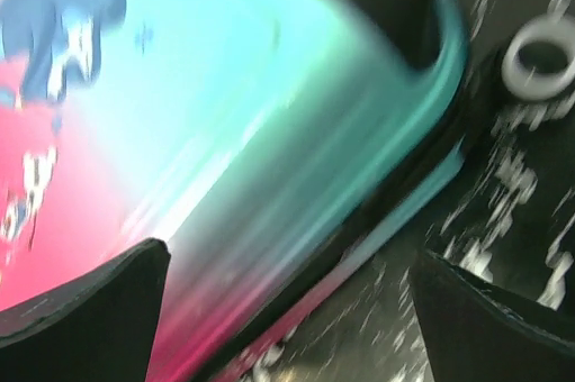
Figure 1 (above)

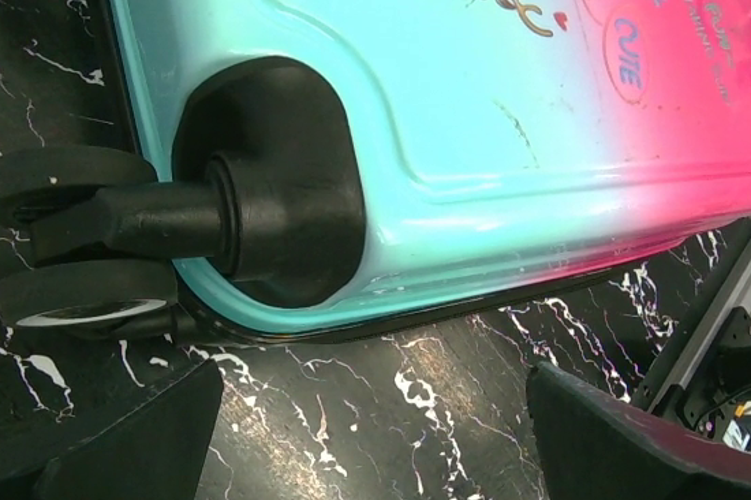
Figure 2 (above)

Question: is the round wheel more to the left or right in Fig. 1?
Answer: right

